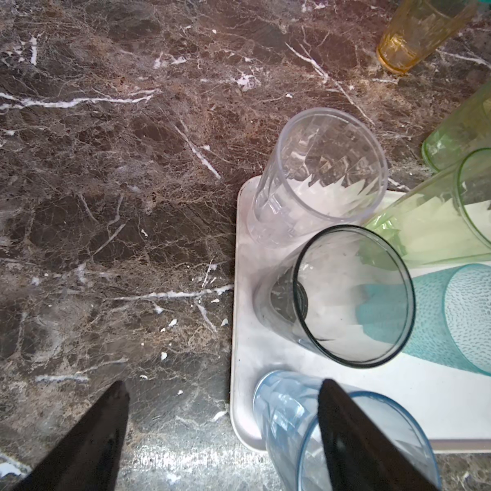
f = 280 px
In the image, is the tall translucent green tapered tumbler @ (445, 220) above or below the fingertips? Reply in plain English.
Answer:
In the image, the tall translucent green tapered tumbler @ (445, 220) is above the fingertips.
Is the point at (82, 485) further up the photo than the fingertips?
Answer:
No.
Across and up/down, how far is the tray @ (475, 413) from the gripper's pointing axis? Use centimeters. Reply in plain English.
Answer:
The sideways and vertical offset from the gripper's axis to the tray @ (475, 413) is 28.7 cm to the right and 21.7 cm down.
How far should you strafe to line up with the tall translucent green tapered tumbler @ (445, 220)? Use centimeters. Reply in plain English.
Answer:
The horizontal offset in the image from the tool tip to the tall translucent green tapered tumbler @ (445, 220) is 17.6 cm to the right.
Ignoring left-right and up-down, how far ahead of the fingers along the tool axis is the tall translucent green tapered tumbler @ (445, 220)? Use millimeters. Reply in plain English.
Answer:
The tall translucent green tapered tumbler @ (445, 220) lies ahead of the gripper tips, along the gripper axis, by 136 mm.
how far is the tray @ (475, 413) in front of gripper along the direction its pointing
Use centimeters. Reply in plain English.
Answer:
The approach depth from the fingertips to the tray @ (475, 413) is about 13.1 cm.
